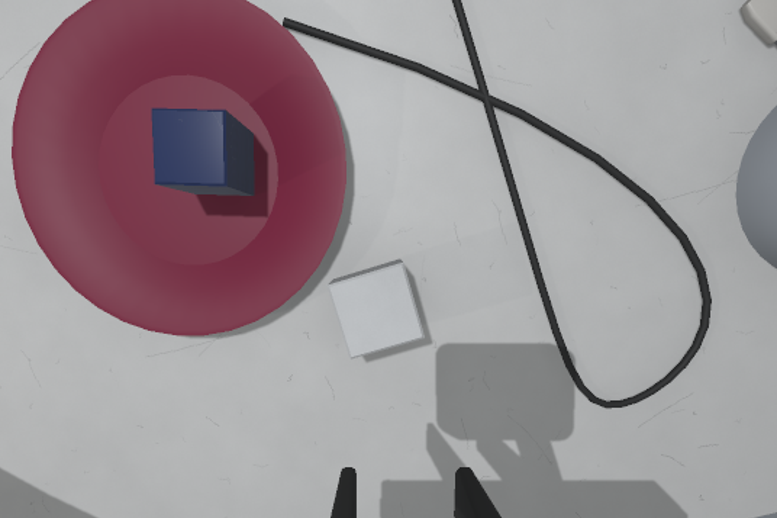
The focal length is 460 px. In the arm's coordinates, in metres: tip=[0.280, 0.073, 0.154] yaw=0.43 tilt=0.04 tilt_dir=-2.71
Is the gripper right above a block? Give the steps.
Block: pixel (202, 151)
Spot straight below the gripper: (389, 340)
Offset right in the picture ≈ -0.082 m
Offset up in the picture ≈ 0.096 m
Picture right, in the arm's axes = (cos(yaw), sin(yaw)) = (cos(0.43), sin(0.43)) = (0.909, 0.417)
Picture up, in the arm's axes = (-sin(yaw), cos(yaw)) = (-0.417, 0.909)
Move = offset right × picture right + offset up × picture up = -0.082 × (0.909, 0.417) + 0.096 × (-0.417, 0.909) = (-0.115, 0.053) m
Target = tip + move = (0.280, 0.073) + (-0.115, 0.053) = (0.165, 0.126) m
Distance to move = √((-0.115)² + 0.053²) = 0.127 m
Lined up (within 0.02 m)? 0.127 ≥ 0.02, so no
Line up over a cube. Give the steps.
Cube: pixel (376, 309)
Spot straight below the gripper: (389, 340)
Offset right in the picture ≈ -0.007 m
Offset up in the picture ≈ 0.024 m
Picture right, in the arm's axes = (cos(yaw), sin(yaw)) = (cos(0.43), sin(0.43)) = (0.909, 0.417)
Picture up, in the arm's axes = (-sin(yaw), cos(yaw)) = (-0.417, 0.909)
Move = offset right × picture right + offset up × picture up = -0.007 × (0.909, 0.417) + 0.024 × (-0.417, 0.909) = (-0.016, 0.019) m
Target = tip + move = (0.280, 0.073) + (-0.016, 0.019) = (0.264, 0.092) m
Distance to move = √((-0.016)² + 0.019²) = 0.025 m
Already lined up (within 0.02 m)? 0.025 ≥ 0.02, so no
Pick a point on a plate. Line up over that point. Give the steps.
Plate: pixel (107, 158)
Spot straight below the gripper: (389, 340)
Offset right in the picture ≈ -0.153 m
Offset up in the picture ≈ 0.102 m
Picture right, in the arm's axes = (cos(yaw), sin(yaw)) = (cos(0.43), sin(0.43)) = (0.909, 0.417)
Picture up, in the arm's axes = (-sin(yaw), cos(yaw)) = (-0.417, 0.909)
Move = offset right × picture right + offset up × picture up = -0.153 × (0.909, 0.417) + 0.102 × (-0.417, 0.909) = (-0.182, 0.029) m
Target = tip + move = (0.280, 0.073) + (-0.182, 0.029) = (0.098, 0.102) m
Distance to move = √((-0.182)² + 0.029²) = 0.184 m
Already lined up (within 0.02 m)? 0.184 ≥ 0.02, so no
